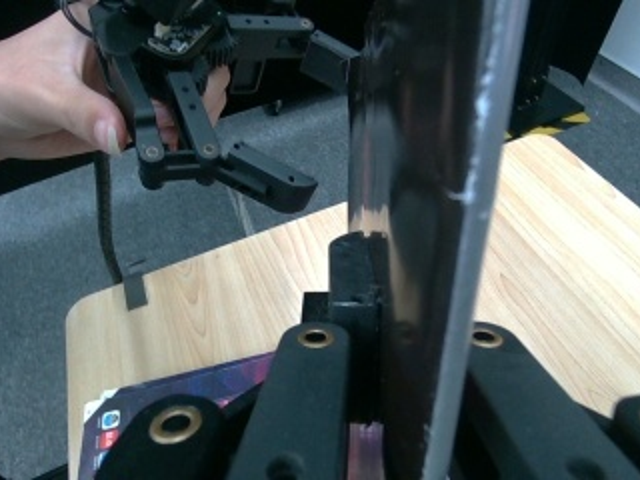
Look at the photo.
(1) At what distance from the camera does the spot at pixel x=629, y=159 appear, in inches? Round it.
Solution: about 52 in
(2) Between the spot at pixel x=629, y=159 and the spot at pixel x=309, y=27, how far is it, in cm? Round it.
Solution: about 145 cm
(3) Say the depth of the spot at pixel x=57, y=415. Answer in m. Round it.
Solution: about 1.03 m
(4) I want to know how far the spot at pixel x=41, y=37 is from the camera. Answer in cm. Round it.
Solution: about 21 cm
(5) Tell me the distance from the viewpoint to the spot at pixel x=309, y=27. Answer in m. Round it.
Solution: about 0.24 m
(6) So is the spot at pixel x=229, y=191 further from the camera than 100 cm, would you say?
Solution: yes
